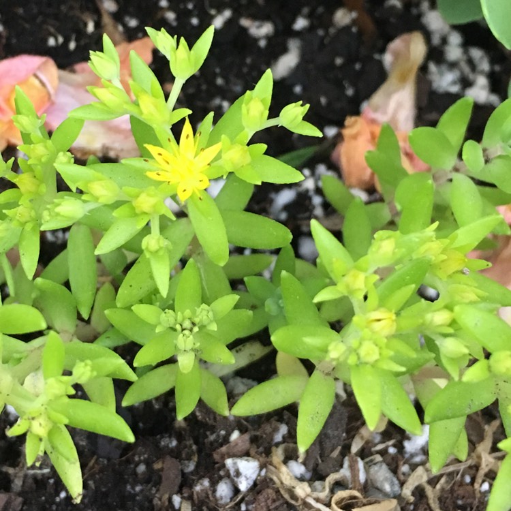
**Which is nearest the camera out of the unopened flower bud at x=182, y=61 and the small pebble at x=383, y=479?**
The unopened flower bud

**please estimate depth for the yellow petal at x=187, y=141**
Approx. 16.6 cm

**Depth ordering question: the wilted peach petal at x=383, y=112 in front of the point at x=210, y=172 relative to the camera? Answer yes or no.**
No

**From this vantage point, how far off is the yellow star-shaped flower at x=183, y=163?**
Approx. 16.6 cm

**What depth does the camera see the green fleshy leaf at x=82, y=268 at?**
Approx. 18.7 cm

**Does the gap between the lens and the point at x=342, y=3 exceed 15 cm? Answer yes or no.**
Yes

